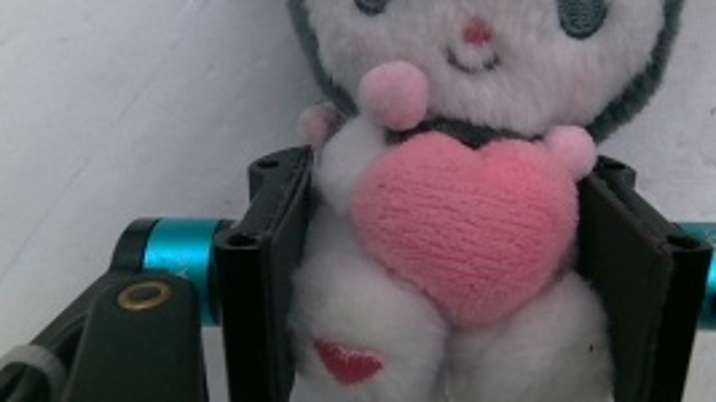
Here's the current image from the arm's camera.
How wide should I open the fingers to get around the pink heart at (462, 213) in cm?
Width-wise, the pink heart at (462, 213) comes in at 2.6 centimeters.
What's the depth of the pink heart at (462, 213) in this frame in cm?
Measured from the camera, the pink heart at (462, 213) is 6.9 centimeters away.
